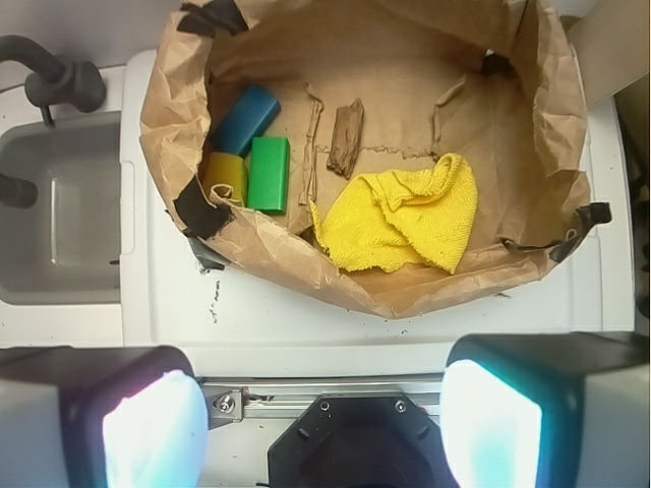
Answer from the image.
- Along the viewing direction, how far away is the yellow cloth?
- I'd estimate 10.0 inches.
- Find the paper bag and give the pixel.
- (306, 267)
